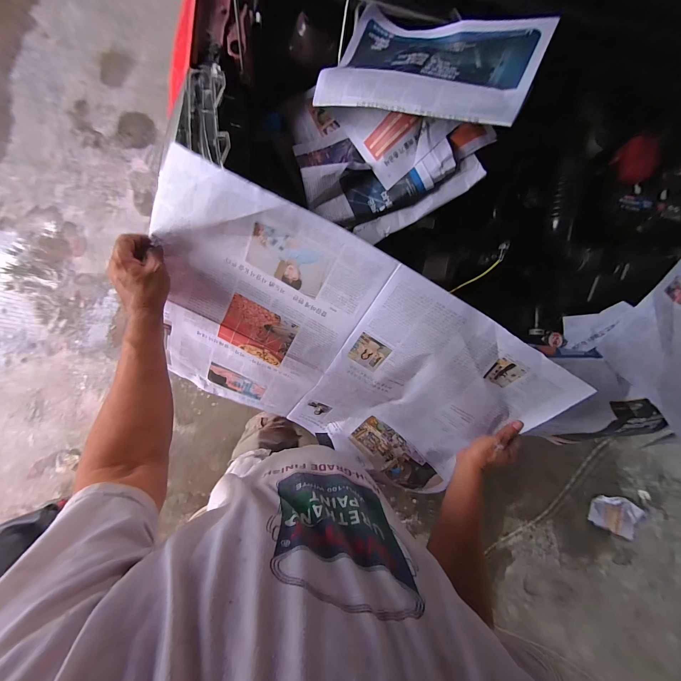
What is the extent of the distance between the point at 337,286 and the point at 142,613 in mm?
412

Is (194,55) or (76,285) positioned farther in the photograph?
(76,285)

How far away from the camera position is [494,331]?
47.1 cm

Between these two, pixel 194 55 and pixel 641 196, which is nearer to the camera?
pixel 194 55

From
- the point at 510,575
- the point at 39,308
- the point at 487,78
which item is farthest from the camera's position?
the point at 510,575

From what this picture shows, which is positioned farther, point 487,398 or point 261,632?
point 487,398

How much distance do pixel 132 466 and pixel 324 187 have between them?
60.3cm

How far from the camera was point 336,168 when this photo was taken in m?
0.608

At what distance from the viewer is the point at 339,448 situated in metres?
0.733

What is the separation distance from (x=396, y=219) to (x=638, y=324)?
597mm

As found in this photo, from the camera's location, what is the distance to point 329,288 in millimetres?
481

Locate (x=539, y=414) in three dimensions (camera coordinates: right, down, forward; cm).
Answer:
(37.2, 13.8, 53.4)

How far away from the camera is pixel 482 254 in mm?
790

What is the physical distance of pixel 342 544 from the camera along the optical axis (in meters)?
0.270

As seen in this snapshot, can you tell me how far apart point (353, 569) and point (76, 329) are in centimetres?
164.7

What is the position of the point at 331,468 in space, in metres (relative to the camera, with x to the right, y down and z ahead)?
(-0.013, 0.187, 0.418)

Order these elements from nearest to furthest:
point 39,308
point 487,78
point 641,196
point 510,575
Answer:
point 487,78, point 641,196, point 39,308, point 510,575

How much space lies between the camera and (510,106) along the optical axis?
477 millimetres

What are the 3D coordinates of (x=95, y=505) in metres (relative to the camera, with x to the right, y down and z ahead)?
(-0.230, 0.154, 0.269)

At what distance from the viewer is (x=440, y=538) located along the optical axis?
0.472 meters

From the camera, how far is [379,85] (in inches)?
21.56

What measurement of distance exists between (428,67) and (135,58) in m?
1.820

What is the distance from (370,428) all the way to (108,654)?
1.891 feet
